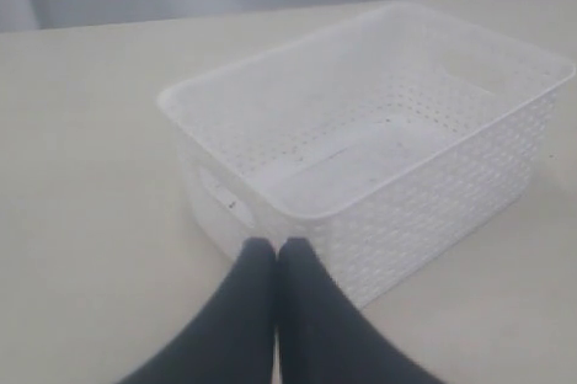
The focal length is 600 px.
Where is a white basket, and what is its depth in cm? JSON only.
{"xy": [372, 138], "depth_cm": 44.6}
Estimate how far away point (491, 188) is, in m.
0.344
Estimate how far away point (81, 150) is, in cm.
45.7
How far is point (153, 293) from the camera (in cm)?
33.9
